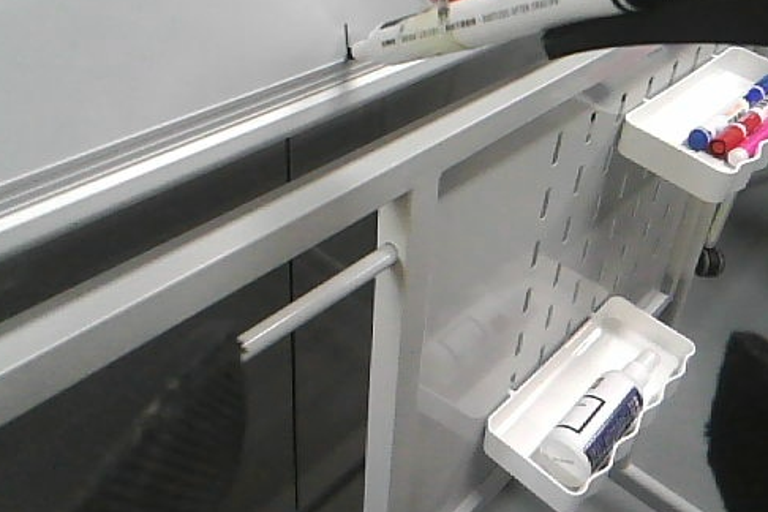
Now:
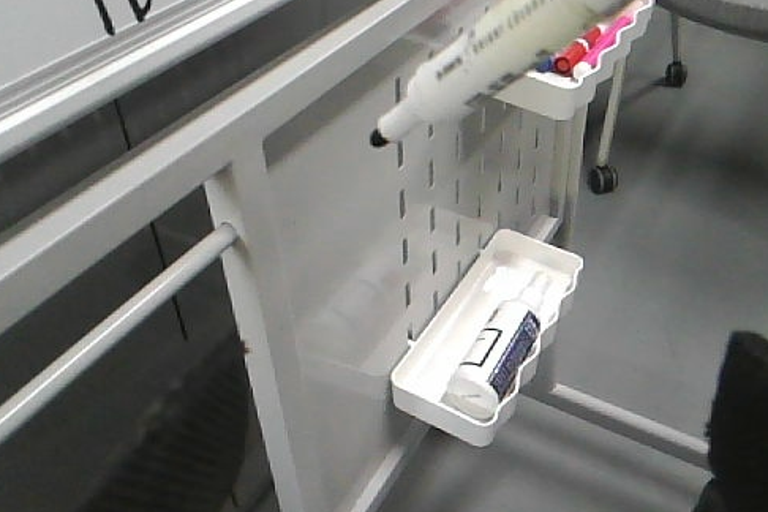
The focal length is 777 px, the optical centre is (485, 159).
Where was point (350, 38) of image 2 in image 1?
[533, 90]
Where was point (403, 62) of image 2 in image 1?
[568, 119]
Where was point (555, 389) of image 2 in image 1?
[631, 472]
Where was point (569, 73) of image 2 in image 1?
[723, 156]
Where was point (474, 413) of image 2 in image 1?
[563, 479]
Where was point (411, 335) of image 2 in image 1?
[513, 385]
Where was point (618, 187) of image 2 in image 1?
[723, 273]
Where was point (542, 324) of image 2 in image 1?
[645, 404]
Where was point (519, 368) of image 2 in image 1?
[615, 444]
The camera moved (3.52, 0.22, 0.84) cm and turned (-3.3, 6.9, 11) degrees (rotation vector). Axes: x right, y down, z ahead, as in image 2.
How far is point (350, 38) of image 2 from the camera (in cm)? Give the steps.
Same point in image 1: (533, 90)
Lens distortion: small
Without the rotation = (533, 90) rotated by (3.3, -6.9, -11) degrees = (421, 46)
Parallax in x = 421 - 350 = 71 px
Pixels from centre = 421 - 485 = -64 px
Depth = (focal length * move right - pixels from centre * move ahead) / parallax = (777 * 3.52 - (-64) * 0.84) / 71 = (2735.04 - (-53.76)) / 71 = 2788.8 / 71 = 39.3 cm
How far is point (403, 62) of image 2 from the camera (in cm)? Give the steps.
Same point in image 1: (568, 119)
Lens distortion: small
Without the rotation = (568, 119) rotated by (3.3, -6.9, -11) degrees = (461, 68)
Parallax in x = 461 - 403 = 58 px
Pixels from centre = 461 - 485 = -24 px
Depth = (focal length * move right - pixels from centre * move ahead) / parallax = (777 * 3.52 - (-24) * 0.84) / 58 = (2735.04 - (-20.16)) / 58 = 2755.2 / 58 = 47.5 cm
